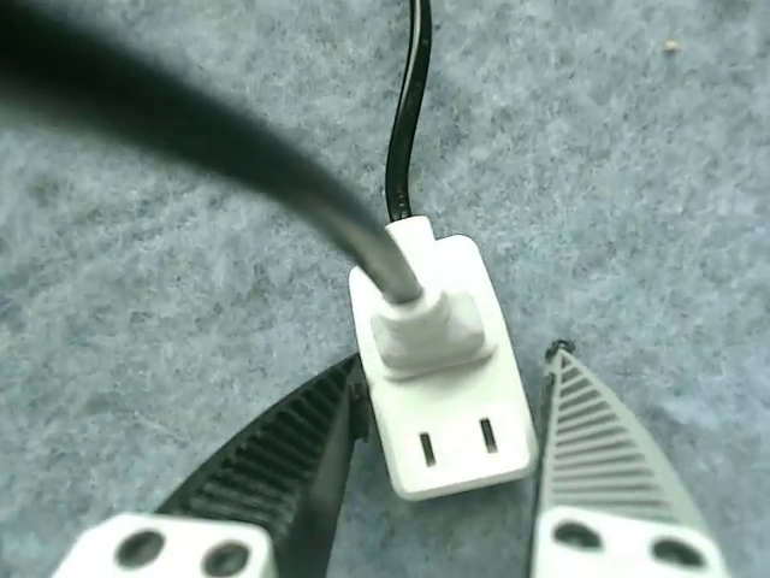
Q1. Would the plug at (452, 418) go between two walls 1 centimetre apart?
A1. no

